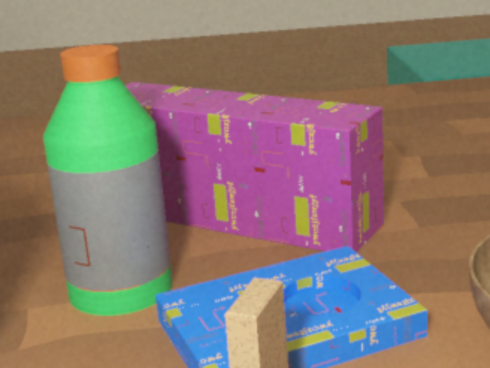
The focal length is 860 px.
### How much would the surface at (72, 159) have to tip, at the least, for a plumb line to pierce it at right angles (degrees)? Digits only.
90

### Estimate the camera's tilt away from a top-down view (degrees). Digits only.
68

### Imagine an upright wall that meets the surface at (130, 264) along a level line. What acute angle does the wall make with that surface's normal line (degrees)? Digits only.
90

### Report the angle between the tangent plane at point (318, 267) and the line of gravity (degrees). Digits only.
90

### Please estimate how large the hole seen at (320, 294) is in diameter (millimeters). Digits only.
43

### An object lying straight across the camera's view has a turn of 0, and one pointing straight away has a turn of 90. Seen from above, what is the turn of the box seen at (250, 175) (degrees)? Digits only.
31

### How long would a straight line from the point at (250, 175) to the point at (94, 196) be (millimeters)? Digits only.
121

